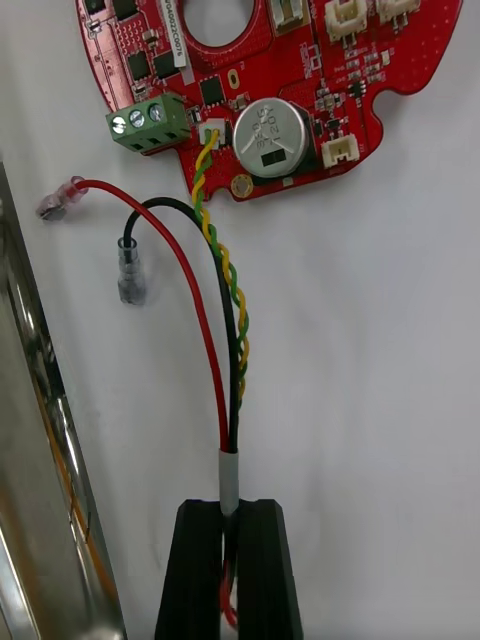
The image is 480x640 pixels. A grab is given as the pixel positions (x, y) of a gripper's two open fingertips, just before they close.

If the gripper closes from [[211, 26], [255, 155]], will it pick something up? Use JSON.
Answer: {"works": false, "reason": "misses"}

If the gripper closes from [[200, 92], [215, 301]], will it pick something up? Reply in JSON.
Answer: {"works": false, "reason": "slips"}

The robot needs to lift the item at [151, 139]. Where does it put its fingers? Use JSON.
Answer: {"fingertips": [[134, 62], [180, 188]]}

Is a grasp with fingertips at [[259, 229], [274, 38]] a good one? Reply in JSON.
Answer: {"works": true}

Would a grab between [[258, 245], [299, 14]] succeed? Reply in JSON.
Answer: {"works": true}

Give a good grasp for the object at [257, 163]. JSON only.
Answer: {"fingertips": [[238, 211], [318, 61]]}

